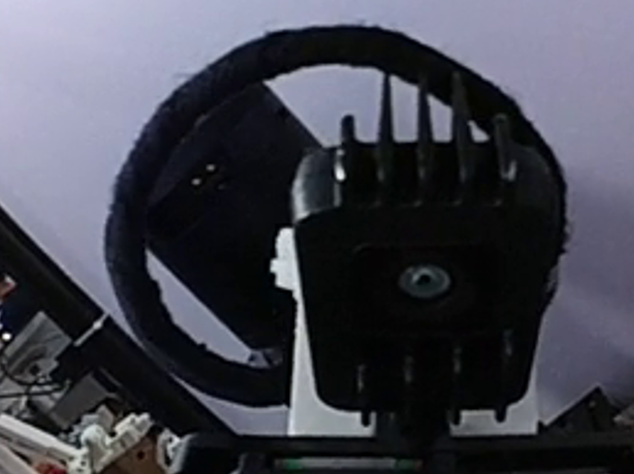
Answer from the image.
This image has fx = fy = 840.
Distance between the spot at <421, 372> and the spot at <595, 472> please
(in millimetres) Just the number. 58
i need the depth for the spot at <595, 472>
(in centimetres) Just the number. 16.0
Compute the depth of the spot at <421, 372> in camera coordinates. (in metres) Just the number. 0.128
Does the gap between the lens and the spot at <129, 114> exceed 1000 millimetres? nope
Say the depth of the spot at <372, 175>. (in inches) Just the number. 4.3
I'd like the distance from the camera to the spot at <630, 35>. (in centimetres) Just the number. 63.1
